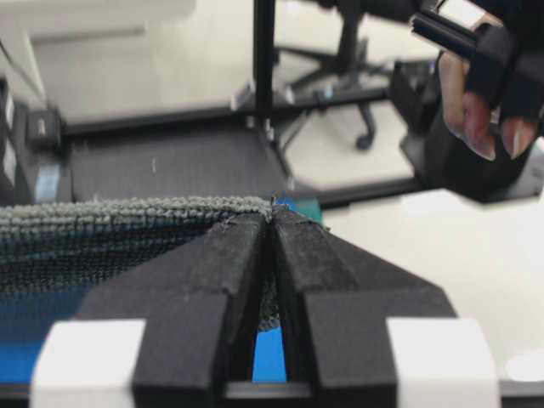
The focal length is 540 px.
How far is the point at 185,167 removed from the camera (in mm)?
519

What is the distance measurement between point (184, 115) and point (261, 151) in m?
0.091

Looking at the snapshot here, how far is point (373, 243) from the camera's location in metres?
0.481

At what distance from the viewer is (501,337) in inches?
16.41

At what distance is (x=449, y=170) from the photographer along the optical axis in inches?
16.36

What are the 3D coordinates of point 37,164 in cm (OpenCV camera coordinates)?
(-21.3, -3.4, 51.2)

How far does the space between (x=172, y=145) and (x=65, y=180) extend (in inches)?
4.25

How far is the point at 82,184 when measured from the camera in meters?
0.498

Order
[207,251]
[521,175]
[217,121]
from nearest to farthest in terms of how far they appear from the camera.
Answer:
[207,251] < [521,175] < [217,121]

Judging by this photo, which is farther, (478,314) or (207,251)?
(478,314)

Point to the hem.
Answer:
[145,206]

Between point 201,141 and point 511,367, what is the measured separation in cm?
34.2

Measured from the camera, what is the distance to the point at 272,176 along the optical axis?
0.514m

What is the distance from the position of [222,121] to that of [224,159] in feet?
0.203

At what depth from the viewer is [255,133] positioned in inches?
22.16

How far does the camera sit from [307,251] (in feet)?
0.337

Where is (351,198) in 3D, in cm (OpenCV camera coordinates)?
(7.8, -0.2, 47.1)
